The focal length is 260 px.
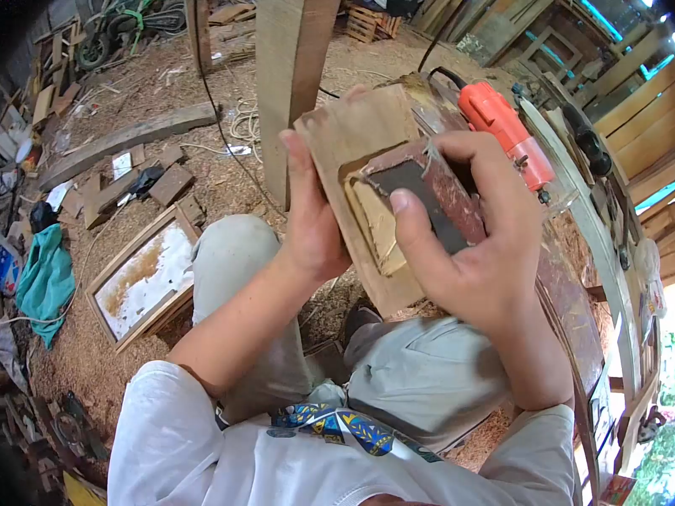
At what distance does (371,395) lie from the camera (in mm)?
370

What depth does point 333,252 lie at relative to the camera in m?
0.213

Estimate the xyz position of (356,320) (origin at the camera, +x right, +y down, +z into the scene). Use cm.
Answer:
(5.6, 20.4, 76.9)

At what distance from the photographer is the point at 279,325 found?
9.70 inches

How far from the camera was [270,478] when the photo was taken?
143 mm

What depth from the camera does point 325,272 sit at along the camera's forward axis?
227mm

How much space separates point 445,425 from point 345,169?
1.120 ft

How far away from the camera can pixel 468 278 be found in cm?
13.2

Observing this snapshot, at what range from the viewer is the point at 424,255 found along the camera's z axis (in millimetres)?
136

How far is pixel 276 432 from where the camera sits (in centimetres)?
22.8

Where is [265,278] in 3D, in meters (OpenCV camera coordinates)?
(-0.066, 0.023, 0.229)

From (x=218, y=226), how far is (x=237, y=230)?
0.033 metres

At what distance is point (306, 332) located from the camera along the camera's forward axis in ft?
2.623

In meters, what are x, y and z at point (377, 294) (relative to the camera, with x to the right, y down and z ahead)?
(0.031, 0.033, 0.203)

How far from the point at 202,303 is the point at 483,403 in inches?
15.44
